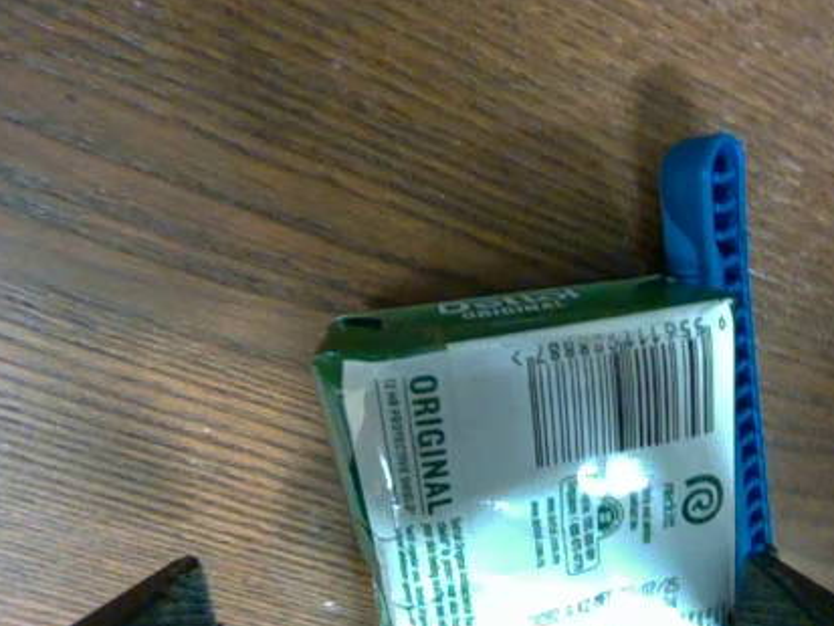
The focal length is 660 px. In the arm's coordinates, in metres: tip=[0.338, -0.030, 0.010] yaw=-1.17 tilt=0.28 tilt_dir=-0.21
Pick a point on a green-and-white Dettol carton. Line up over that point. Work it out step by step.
Green-and-white Dettol carton: at (528, 406)
Going straight down, the gripper lands at: (472, 590)
Offset right in the picture ≈ 0.005 m
Offset up in the picture ≈ 0.030 m
Picture right, in the arm's axes = (cos(yaw), sin(yaw)) = (cos(-1.17), sin(-1.17)) = (0.390, -0.921)
Picture up, in the arm's axes = (-sin(yaw), cos(yaw)) = (0.921, 0.390)
Move = offset right × picture right + offset up × picture up = 0.005 × (0.390, -0.921) + 0.030 × (0.921, 0.390) = (0.030, 0.007) m
Goal = tip + move = (0.338, -0.030) + (0.030, 0.007) = (0.368, -0.023) m
Length of the move = √(0.030² + 0.007²) = 0.031 m
Lined up before moving (within 0.02 m)? 0.031 ≥ 0.02, so no
